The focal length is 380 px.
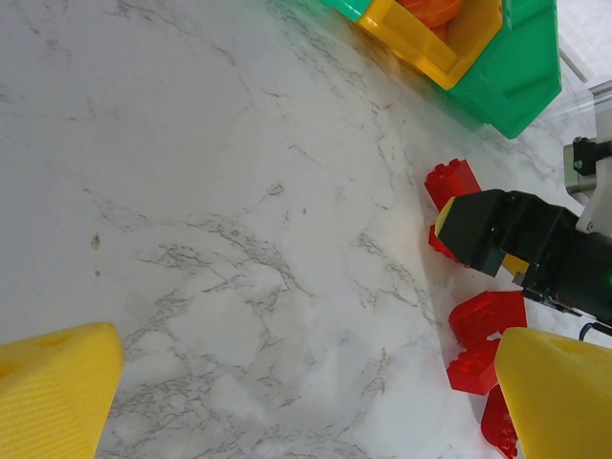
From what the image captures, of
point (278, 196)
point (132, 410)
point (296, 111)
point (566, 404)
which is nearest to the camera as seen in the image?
point (566, 404)

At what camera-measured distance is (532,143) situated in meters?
0.52

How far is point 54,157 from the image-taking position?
0.19m

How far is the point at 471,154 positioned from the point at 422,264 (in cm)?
16.2

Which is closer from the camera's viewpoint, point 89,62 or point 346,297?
point 89,62

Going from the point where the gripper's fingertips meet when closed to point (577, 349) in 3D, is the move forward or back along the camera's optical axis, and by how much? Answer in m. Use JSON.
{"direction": "back", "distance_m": 0.017}

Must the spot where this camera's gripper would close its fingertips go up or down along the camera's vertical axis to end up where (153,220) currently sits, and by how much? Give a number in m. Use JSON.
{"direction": "up", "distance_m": 0.034}

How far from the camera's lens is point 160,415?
0.20m

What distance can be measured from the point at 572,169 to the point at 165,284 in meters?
0.29

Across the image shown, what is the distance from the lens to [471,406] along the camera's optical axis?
351mm

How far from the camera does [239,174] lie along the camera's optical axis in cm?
24.6

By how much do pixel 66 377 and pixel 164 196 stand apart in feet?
0.50

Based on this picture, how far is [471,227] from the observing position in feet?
0.90

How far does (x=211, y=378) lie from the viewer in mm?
215

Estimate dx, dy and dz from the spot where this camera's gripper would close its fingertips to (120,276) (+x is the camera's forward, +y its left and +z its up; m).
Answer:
(0.100, 0.098, 0.004)

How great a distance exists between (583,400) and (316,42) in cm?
30.3

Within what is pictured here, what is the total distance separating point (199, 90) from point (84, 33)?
2.62 inches

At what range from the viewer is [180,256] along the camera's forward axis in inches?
8.47

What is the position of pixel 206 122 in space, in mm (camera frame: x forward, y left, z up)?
(237, 63, 67)

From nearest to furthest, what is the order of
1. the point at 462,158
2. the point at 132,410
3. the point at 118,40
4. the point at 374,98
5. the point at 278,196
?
the point at 132,410, the point at 118,40, the point at 278,196, the point at 374,98, the point at 462,158

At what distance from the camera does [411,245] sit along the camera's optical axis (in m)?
0.34

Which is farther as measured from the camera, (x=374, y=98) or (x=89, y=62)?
(x=374, y=98)

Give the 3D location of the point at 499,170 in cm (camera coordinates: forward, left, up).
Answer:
(45.0, -23.6, 6.9)

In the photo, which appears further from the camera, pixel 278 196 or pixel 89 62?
pixel 278 196

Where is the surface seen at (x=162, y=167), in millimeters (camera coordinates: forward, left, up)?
(217, 83, 35)

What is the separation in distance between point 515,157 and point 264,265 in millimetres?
399

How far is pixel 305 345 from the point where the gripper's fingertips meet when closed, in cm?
16.7
